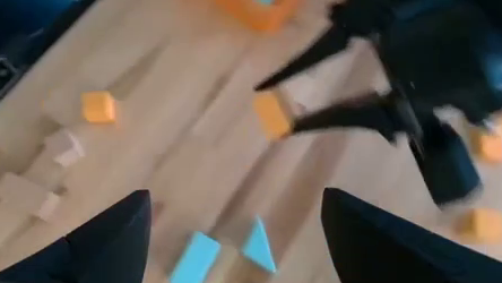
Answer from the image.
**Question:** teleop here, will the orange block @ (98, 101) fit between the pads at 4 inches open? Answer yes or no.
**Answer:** Yes

